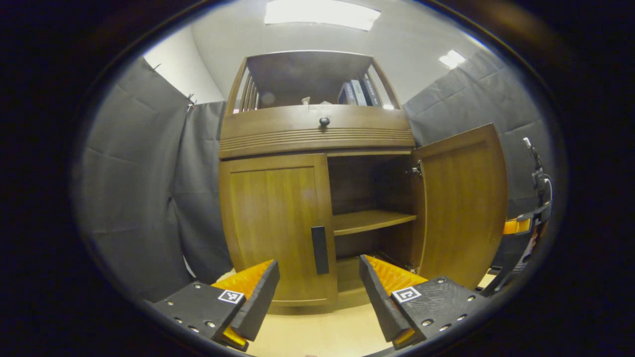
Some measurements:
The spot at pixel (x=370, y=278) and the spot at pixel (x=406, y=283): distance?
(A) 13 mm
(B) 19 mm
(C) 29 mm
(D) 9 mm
(C)

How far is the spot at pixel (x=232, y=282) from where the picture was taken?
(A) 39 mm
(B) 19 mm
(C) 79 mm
(C)

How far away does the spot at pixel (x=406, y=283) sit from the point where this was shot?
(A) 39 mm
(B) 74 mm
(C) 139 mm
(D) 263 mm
(B)

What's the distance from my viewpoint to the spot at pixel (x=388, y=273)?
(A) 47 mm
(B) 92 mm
(B)

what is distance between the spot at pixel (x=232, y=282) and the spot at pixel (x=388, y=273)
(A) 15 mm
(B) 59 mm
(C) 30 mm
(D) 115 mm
(D)

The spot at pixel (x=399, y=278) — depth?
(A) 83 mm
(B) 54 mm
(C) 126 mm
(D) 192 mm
(A)

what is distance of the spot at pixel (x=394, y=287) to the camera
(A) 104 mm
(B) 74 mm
(B)

